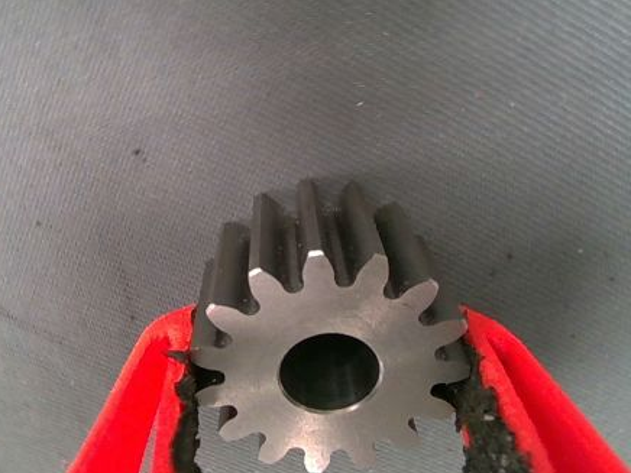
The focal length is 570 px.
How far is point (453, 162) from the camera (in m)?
0.10
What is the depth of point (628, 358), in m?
0.12
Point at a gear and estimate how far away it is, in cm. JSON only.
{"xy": [352, 290], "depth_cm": 7.6}
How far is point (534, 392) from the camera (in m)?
0.07
